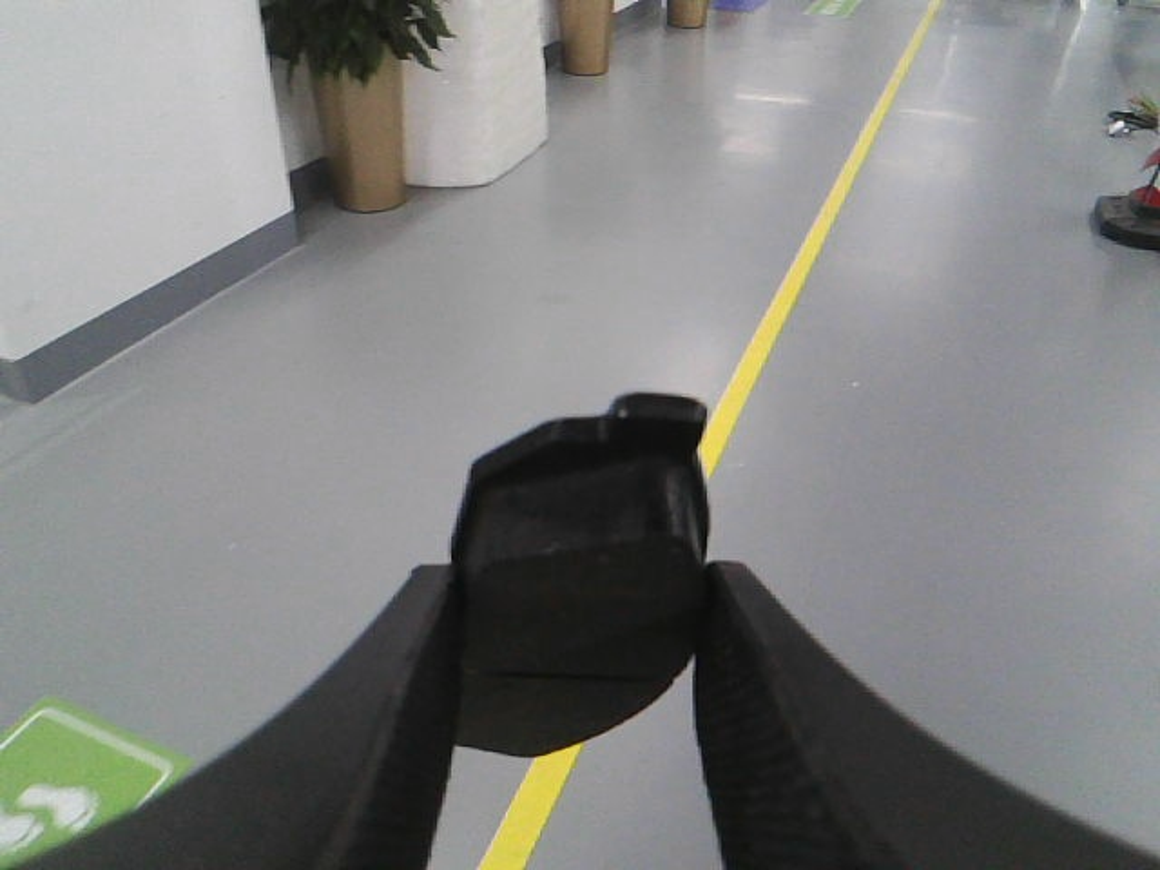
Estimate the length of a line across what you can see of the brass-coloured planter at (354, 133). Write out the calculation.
Real size ≈ 24.7 cm
Opposite edges: (323, 135), (401, 132)
Apparent size = √((401 - 323)² + (135 - 132)²) = 78 px
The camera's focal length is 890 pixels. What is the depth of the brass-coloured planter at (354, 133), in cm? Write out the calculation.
Depth = focal length · real size / apparent size = 890 · 24.7 / 78 = 281.8 cm
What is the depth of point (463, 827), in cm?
118.8
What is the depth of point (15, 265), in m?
1.927
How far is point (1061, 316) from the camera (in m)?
2.432
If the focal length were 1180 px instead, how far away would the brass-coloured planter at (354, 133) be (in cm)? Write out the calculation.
Depth = focal length · real size / apparent size = 1180 · 24.7 / 78 = 373.7 cm
